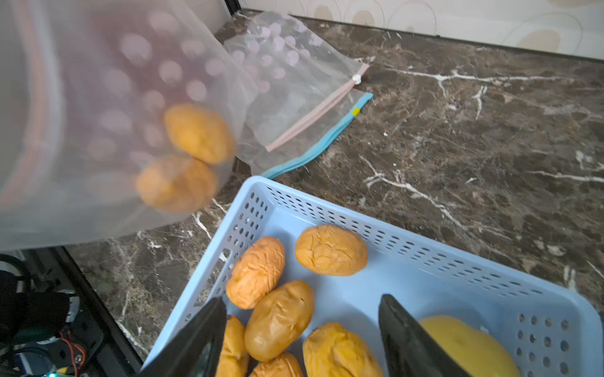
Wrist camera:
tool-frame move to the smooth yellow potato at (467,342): right by 15.1cm; down by 11.7cm; forward by 5.2cm
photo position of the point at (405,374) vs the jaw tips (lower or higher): lower
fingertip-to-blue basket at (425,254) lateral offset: right by 13.2cm
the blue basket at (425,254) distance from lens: 22.7cm
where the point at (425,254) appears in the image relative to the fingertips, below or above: above
